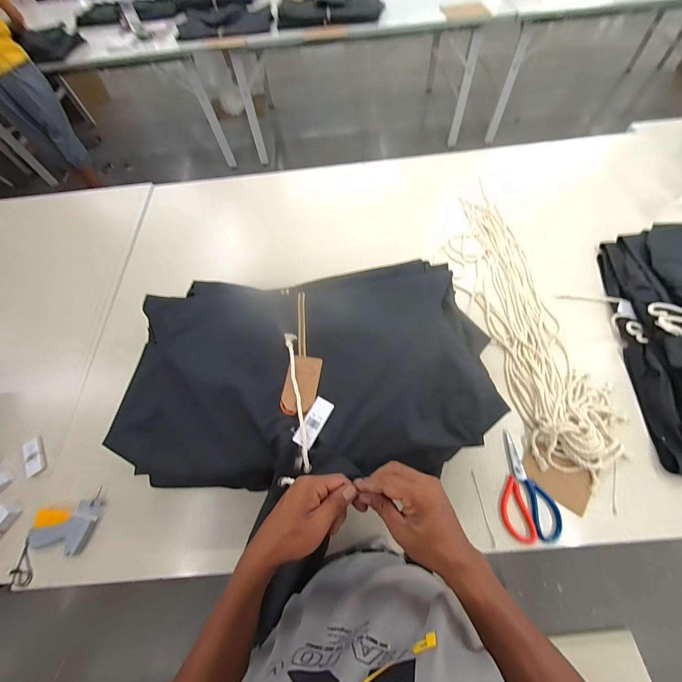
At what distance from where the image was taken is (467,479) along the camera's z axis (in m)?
0.595

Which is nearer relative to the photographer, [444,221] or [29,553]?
[29,553]

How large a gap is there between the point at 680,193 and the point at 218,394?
1.424m

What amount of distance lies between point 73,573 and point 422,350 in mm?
776

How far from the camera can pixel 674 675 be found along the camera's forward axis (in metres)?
1.006

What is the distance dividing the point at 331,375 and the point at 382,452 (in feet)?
0.504

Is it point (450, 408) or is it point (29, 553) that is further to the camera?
point (29, 553)

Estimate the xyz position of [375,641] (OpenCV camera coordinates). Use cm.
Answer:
(2.9, 24.8, 24.8)

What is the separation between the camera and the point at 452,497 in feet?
1.914

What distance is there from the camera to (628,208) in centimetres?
97.1

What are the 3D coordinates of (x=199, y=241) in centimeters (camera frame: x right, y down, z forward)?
(-57.5, -40.7, 122.1)

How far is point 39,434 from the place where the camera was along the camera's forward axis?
0.682 m

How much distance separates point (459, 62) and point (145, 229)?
223.5cm

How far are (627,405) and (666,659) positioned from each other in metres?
1.145

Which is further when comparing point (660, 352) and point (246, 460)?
point (660, 352)

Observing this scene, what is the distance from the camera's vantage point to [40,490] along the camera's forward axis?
25.06 inches

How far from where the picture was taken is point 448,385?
49.5 cm

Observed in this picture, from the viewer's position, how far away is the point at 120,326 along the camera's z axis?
833 millimetres

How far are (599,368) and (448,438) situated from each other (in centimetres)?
47.1

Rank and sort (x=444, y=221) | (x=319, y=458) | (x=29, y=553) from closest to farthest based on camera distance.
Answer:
(x=319, y=458)
(x=29, y=553)
(x=444, y=221)

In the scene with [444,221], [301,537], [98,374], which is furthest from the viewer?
[444,221]

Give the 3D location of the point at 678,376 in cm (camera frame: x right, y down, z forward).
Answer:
(67.5, 7.1, 60.0)

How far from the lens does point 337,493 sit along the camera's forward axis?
0.352 meters
